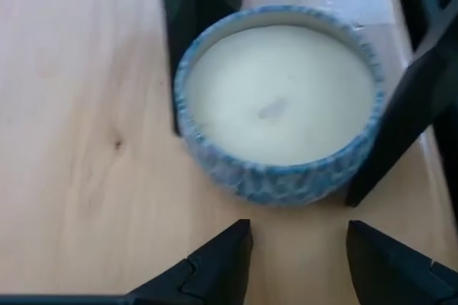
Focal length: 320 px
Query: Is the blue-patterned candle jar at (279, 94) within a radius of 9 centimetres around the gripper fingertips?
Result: yes
